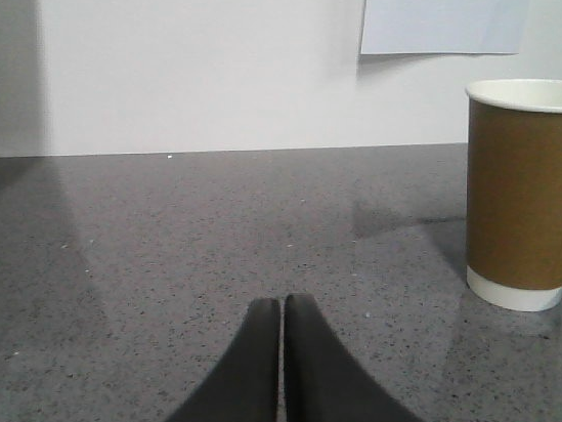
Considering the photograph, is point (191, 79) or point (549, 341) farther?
point (191, 79)

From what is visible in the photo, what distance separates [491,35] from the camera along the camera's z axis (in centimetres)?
61.0

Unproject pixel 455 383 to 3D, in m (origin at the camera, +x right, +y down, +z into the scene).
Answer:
(0.085, 0.084, 0.252)

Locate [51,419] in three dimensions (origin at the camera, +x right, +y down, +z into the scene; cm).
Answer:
(-10.4, 9.5, 23.3)

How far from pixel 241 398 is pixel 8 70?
25.14 inches

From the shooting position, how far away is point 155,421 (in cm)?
23.1

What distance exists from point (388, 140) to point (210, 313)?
432 mm

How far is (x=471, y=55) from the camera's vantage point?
0.624 meters

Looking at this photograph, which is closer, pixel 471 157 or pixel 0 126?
pixel 471 157

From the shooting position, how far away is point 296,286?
33.4cm

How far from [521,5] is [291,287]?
1.580 feet

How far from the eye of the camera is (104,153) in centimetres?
64.2

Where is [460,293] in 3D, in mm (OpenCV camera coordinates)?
(112, 52, 321)

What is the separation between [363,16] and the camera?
0.591m

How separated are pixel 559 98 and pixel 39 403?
34.2 cm

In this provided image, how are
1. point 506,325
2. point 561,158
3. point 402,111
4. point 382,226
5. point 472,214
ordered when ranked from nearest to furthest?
point 561,158 < point 506,325 < point 472,214 < point 382,226 < point 402,111

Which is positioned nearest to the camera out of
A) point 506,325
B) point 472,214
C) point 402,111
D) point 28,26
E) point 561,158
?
point 561,158

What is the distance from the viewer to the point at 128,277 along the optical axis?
13.60 inches

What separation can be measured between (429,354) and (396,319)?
33 mm

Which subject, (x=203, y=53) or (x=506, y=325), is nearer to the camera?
(x=506, y=325)

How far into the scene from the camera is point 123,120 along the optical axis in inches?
24.88

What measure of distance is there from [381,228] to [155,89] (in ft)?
1.155

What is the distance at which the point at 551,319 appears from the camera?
29.7cm
